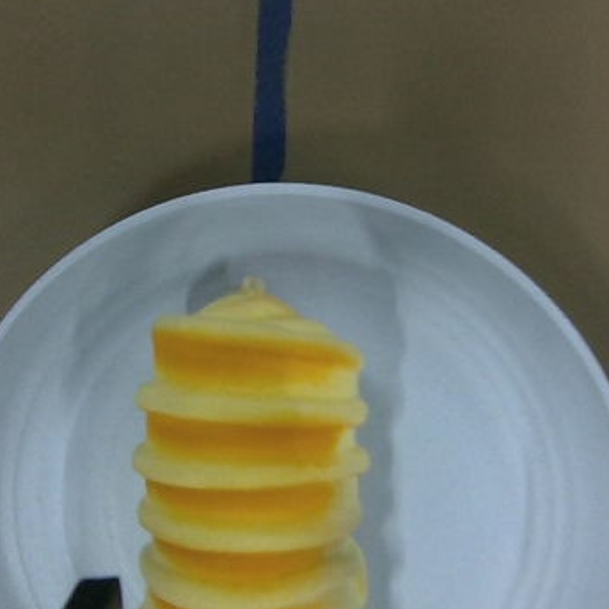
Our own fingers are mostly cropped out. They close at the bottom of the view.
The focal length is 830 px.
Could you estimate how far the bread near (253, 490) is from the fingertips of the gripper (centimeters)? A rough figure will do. 6 centimeters.
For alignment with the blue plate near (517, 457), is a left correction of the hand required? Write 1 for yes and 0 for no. 0
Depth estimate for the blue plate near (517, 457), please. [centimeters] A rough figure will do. 25 centimeters.
